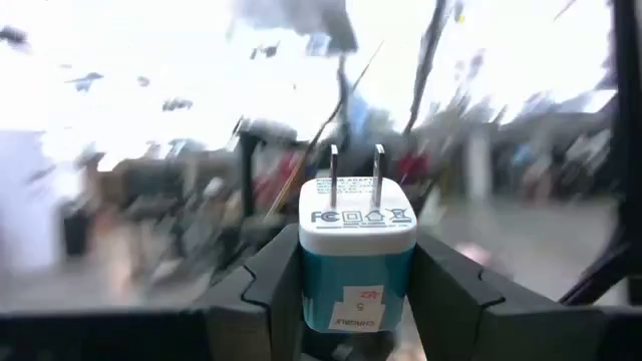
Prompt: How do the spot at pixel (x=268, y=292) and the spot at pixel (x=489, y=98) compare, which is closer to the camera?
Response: The spot at pixel (x=268, y=292).

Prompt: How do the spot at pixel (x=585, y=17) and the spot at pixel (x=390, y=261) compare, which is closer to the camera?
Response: The spot at pixel (x=390, y=261).

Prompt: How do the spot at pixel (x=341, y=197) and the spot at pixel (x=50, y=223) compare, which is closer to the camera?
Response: The spot at pixel (x=341, y=197).

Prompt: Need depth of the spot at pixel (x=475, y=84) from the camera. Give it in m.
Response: 3.60 m.

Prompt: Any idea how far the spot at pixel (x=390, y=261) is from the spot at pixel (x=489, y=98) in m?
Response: 4.11 m.

